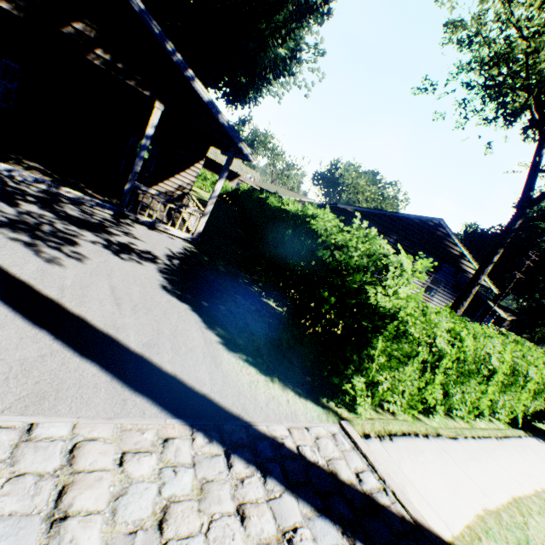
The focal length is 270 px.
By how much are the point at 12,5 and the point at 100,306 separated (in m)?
7.63

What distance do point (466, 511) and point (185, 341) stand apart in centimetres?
476

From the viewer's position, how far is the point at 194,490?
2.45 meters

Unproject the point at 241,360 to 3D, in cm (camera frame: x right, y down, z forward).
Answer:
(-54, 152, 471)

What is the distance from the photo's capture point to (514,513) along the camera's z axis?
4.34m

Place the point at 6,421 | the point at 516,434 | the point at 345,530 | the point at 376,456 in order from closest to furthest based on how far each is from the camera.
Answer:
the point at 6,421, the point at 345,530, the point at 376,456, the point at 516,434

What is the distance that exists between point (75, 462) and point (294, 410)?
2815 mm

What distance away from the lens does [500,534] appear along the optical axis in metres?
3.75

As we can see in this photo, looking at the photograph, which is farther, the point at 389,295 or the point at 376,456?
the point at 389,295

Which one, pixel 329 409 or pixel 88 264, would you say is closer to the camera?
pixel 329 409

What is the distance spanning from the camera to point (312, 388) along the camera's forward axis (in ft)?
16.2

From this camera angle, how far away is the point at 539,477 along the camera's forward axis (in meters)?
6.00

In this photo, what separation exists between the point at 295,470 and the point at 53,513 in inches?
90.5

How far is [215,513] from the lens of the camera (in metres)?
2.36

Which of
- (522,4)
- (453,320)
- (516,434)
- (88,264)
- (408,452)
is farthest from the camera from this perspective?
(522,4)

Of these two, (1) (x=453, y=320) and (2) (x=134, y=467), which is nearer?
(2) (x=134, y=467)

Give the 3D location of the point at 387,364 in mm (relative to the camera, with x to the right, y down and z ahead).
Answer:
(1847, 1490, 4395)

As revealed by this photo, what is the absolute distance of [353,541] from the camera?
2.71 meters

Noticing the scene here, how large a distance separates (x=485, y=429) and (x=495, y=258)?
1163 centimetres

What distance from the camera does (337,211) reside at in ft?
71.6

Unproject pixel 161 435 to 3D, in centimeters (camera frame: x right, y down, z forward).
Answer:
(-114, 167, 279)

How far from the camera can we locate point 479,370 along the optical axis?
6.27 m

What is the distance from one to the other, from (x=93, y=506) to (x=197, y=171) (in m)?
13.7
